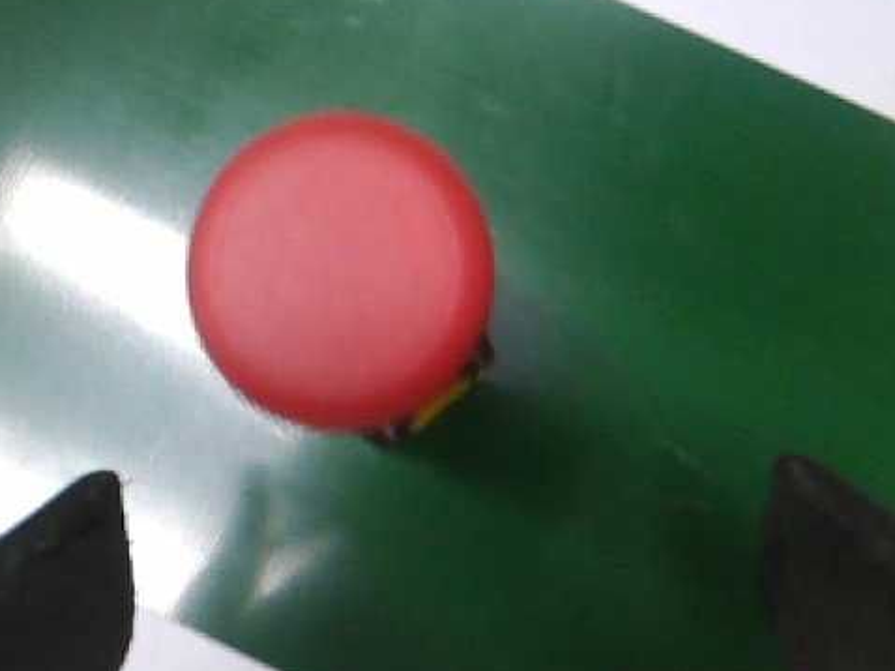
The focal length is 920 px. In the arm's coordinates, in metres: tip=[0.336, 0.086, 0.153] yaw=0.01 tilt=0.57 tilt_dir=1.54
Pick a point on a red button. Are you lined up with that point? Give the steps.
Red button: at (343, 263)
Spot straight below the gripper: (458, 517)
Gap right in the picture: about -0.012 m
Gap up in the picture: about 0.026 m
Picture right, in the arm's axes = (cos(yaw), sin(yaw)) = (cos(0.01), sin(0.01)) = (1.000, 0.010)
Picture up, in the arm's axes = (-sin(yaw), cos(yaw)) = (-0.010, 1.000)
Move = gap right * picture right + gap up * picture up = -0.012 * (1.000, 0.010) + 0.026 * (-0.010, 1.000) = (-0.012, 0.026) m
Target = tip + move = (0.336, 0.086) + (-0.012, 0.026) = (0.324, 0.112) m
Distance to move = sqrt((-0.012)^2 + 0.026^2) = 0.029 m
Lined up (within 0.02 m)? 0.029 >= 0.02, so no
